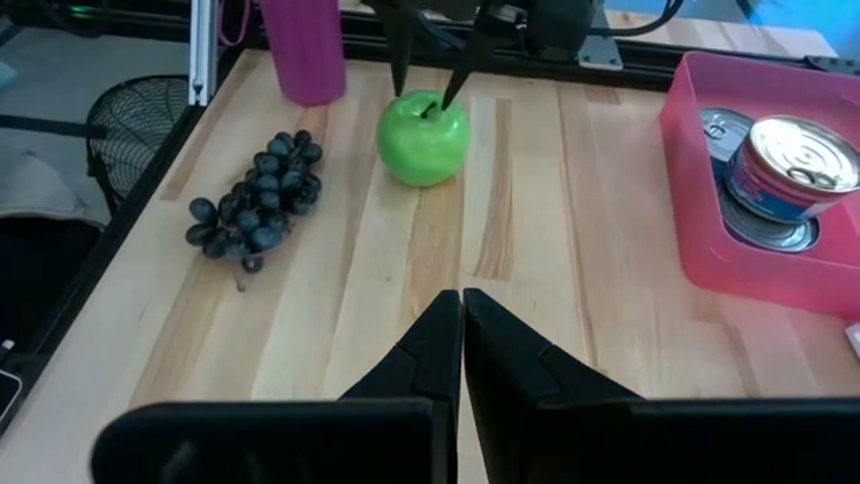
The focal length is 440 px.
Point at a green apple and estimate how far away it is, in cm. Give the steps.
Position in the image: (422, 141)
Opposite edges: (423, 90), (423, 186)
Size in the image = 186 − 90 = 96 px
Physical size ≈ 8.0 cm
Distance = focal length × physical size ÷ size in the image = 440 × 8.0 ÷ 96 = 36.7 cm
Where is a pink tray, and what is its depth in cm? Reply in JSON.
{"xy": [810, 280], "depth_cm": 31.3}
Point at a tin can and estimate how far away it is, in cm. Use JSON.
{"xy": [793, 174], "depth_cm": 32.8}
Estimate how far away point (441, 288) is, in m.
0.343
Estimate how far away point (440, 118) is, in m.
0.358
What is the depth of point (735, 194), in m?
0.364
